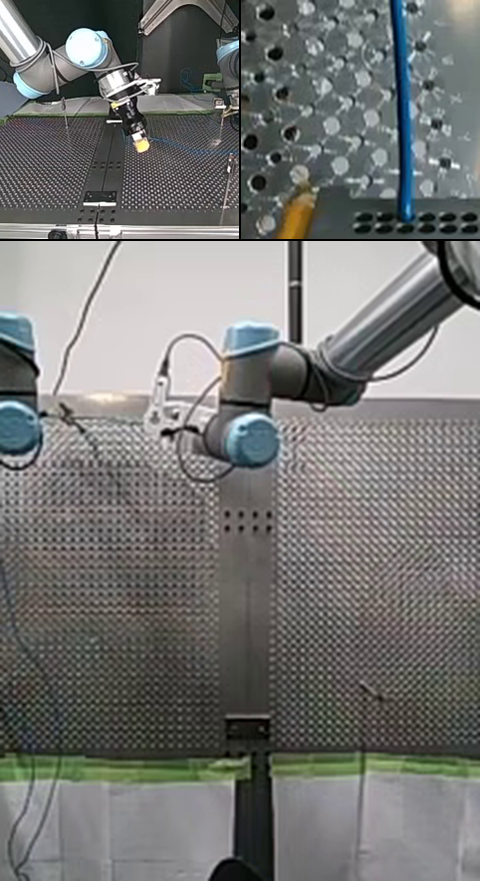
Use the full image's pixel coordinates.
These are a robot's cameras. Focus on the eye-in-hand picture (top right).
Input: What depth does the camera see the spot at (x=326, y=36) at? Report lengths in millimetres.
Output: It's 329 millimetres away.
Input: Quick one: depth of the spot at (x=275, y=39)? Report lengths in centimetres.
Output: The spot at (x=275, y=39) sits about 32.7 centimetres away.
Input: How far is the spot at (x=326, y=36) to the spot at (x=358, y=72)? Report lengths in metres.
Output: My estimate is 0.023 metres.
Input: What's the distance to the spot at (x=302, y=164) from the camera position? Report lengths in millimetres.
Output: The depth is 324 millimetres.
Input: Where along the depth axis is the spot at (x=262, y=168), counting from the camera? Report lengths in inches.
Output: Roughly 12.7 inches from the viewpoint.
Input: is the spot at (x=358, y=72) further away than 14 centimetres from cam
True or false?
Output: true
